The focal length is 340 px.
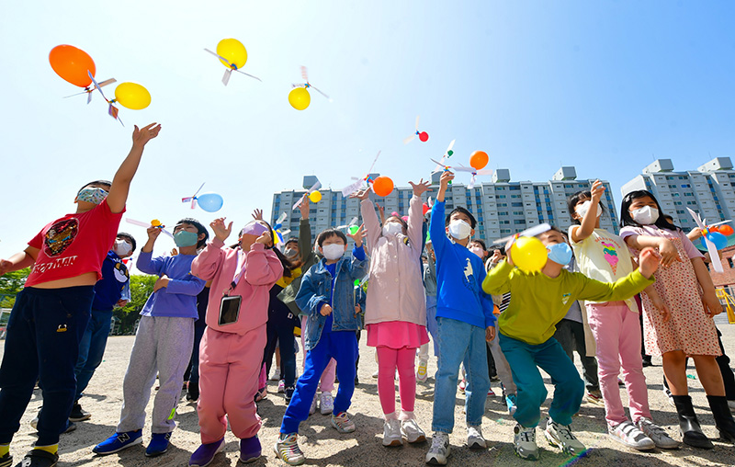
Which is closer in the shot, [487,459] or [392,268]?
[487,459]

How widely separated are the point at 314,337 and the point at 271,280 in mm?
709

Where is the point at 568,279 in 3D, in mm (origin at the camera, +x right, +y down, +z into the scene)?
(1717, 389, 2881)

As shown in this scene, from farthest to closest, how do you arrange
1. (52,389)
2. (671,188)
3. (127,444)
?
(671,188), (127,444), (52,389)

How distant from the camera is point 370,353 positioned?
10.7 meters

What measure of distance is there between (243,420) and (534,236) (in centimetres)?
273

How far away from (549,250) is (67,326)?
3.81 m

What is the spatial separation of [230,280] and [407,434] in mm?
1979

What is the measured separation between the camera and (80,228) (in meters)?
2.71

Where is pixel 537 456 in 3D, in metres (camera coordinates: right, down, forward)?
(1.29, 1.69, 2.56)

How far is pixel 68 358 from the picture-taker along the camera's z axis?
97.1 inches

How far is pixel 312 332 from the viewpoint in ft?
10.3

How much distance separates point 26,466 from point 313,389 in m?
1.94

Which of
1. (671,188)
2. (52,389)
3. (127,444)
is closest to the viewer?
(52,389)

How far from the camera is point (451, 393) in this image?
2725 millimetres

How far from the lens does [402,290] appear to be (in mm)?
3156

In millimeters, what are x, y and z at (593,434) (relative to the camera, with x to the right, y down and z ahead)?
(2061, 1827, 3064)

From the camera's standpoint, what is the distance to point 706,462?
238cm

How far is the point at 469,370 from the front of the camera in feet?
9.71

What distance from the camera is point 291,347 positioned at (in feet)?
14.9

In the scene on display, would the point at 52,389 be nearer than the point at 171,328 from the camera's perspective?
Yes

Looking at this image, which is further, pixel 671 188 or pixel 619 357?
pixel 671 188

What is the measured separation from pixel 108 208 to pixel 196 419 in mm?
2514
